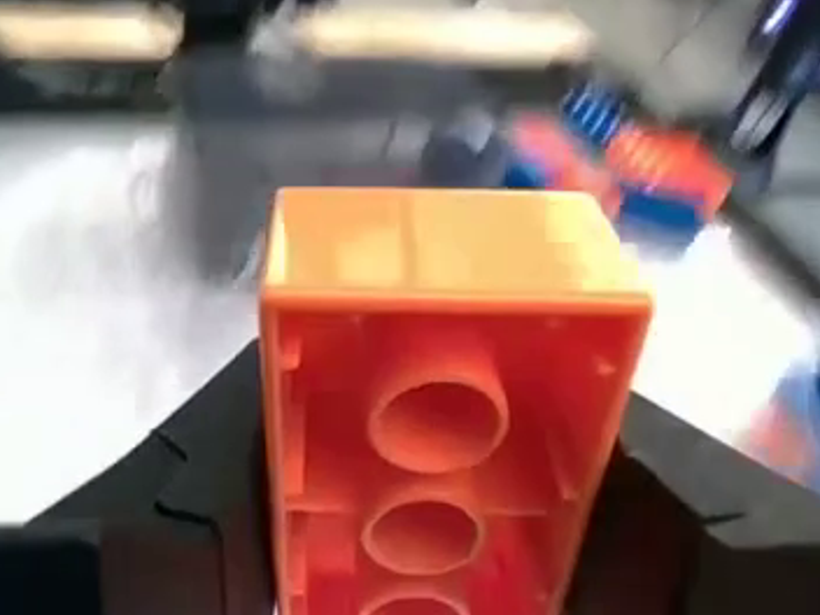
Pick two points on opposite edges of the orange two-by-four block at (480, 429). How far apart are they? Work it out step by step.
Physical span ~ 3.1 cm
Endpoints: (266, 429), (616, 429)
Apparent span = 616 - 266 = 350 px
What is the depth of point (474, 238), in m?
0.068
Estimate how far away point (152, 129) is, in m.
0.571
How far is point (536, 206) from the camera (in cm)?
7.5
